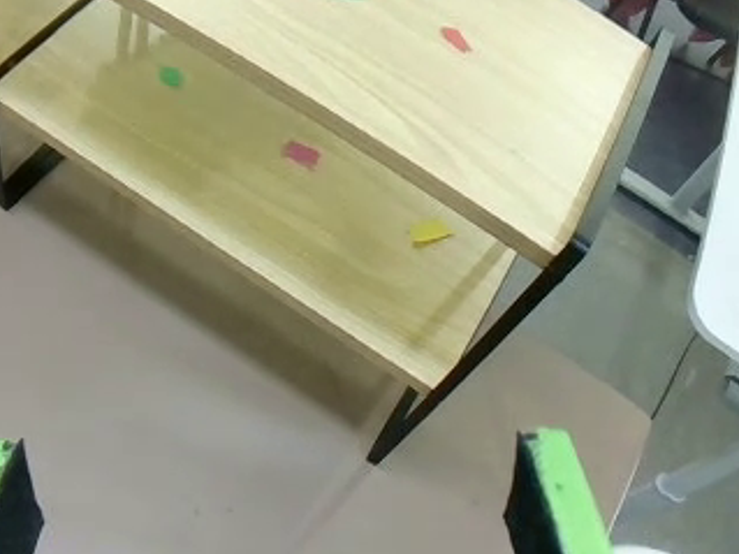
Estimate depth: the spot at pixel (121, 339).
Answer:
67.9 centimetres
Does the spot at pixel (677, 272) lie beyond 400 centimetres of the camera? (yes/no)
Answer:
no
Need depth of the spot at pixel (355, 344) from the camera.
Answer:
56.8 centimetres
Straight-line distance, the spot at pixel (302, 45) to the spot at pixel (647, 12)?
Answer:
192.4 centimetres
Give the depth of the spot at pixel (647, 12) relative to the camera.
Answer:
208.9 centimetres
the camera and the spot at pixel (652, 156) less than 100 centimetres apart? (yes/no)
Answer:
no
